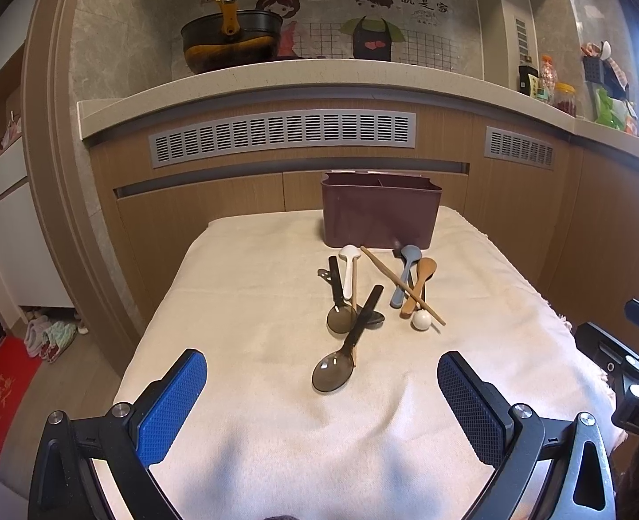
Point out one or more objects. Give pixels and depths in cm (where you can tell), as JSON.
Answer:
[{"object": "blue-grey spoon", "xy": [405, 276], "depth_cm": 35.0}, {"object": "cloth-covered table", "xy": [241, 307], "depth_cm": 31.6}, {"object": "maroon utensil holder", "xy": [380, 212], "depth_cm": 40.0}, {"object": "white spoon", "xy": [348, 267], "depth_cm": 38.2}, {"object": "pot", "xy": [232, 37]}, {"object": "smoky grey spoon", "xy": [343, 356], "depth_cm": 24.2}]

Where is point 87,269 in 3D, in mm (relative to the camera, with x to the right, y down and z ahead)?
(-568, 16, 488)

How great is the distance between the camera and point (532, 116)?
1.500 feet

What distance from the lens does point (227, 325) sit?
0.291 m

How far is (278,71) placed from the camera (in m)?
0.427

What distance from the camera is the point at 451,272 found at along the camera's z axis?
0.365m

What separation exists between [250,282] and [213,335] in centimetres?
10.4

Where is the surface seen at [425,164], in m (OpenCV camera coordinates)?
(0.240, -0.219, 0.563)

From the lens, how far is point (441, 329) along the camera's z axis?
271 millimetres

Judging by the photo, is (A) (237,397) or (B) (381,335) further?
(B) (381,335)

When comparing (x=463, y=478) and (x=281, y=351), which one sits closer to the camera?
(x=463, y=478)

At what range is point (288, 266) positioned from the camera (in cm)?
39.5

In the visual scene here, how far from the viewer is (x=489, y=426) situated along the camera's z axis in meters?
0.060

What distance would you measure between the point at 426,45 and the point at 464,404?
1282 millimetres

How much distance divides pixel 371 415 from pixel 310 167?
1.614 ft

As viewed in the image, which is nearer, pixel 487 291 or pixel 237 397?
pixel 237 397

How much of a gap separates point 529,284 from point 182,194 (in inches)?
27.69

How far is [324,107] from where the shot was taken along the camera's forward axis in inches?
19.32
